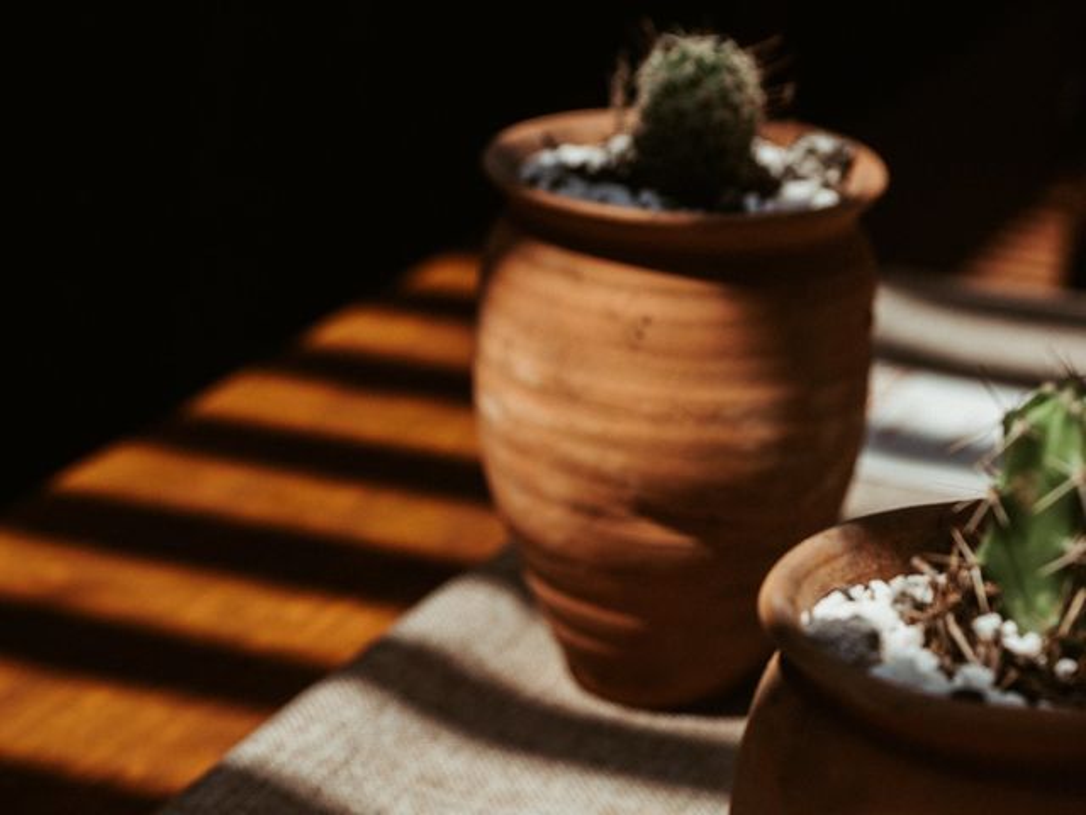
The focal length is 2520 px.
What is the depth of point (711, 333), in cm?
51.4
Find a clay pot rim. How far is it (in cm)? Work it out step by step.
Pixel: (615, 214)
Opposite edges: (482, 163), (883, 191)
Span in the image = √((883 - 482)² + (191 - 163)²) = 402 px
Physical span ≈ 8.7 cm
Distance from the camera = focal length × physical span / span in the image = 2520 × 8.7 / 402 = 54.5 cm
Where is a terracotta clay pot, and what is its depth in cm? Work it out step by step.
Pixel: (664, 411)
Opposite edges: (608, 116), (654, 702)
Span in the image = √((654 - 608)² + (702 - 116)²) = 588 px
Physical span ≈ 12.1 cm
Distance from the camera = focal length × physical span / span in the image = 2520 × 12.1 / 588 = 51.9 cm
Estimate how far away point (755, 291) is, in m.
0.515
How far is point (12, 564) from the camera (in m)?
0.601
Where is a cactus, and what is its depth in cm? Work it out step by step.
Pixel: (1039, 508)
Opposite edges: (1025, 627), (1052, 386)
Span in the image = √((1052 - 1025)² + (627 - 386)²) = 243 px
Physical span ≈ 3.9 cm
Distance from the camera = focal length × physical span / span in the image = 2520 × 3.9 / 243 = 40.4 cm
